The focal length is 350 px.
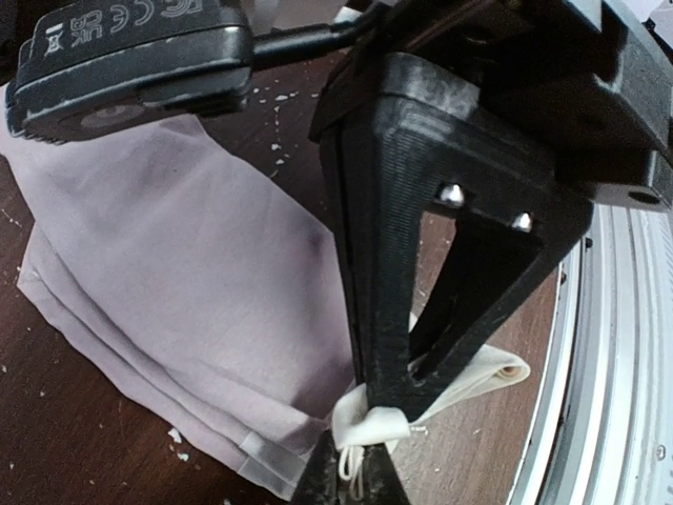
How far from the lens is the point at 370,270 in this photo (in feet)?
0.237

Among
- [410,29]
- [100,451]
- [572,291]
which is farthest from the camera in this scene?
[572,291]

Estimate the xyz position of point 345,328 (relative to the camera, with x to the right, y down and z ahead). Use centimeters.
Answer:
(0.0, 2.4, 12.8)

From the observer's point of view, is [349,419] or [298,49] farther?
[349,419]

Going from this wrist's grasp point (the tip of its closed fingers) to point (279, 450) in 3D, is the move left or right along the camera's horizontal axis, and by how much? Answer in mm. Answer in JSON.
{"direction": "left", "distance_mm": 23}

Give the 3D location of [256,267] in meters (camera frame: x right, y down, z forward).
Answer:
(-0.034, 0.002, 0.130)

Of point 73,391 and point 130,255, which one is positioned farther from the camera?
point 130,255

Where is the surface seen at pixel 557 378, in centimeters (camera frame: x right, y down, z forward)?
(11.9, 6.5, 16.7)

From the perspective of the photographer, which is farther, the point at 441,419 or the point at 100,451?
the point at 441,419

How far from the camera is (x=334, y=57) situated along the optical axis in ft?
0.697

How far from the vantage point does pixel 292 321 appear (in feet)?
0.408

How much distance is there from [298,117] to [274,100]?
1.8 cm

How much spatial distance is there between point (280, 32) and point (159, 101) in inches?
1.22

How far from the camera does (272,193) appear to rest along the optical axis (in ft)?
0.483

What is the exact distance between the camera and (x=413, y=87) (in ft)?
0.184

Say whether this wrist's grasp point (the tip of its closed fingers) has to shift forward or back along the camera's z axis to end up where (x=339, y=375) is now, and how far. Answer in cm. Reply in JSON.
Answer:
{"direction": "forward", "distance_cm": 2.6}

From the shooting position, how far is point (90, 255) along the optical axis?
0.111 metres

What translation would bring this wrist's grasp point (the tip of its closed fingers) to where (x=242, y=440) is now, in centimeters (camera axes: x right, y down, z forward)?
(-3.4, 0.5, 0.7)

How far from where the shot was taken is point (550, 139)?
0.213 feet

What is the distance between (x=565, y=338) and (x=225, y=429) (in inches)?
7.32

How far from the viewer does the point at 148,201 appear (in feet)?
0.422

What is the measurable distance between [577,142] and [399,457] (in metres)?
0.111

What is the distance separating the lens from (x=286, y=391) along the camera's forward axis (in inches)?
4.42

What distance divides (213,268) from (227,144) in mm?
64

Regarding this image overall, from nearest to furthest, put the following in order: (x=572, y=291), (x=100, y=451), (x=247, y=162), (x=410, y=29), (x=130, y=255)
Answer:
(x=410, y=29) → (x=100, y=451) → (x=130, y=255) → (x=247, y=162) → (x=572, y=291)

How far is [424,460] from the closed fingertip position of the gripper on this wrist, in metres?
0.039

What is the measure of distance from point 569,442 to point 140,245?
220 millimetres
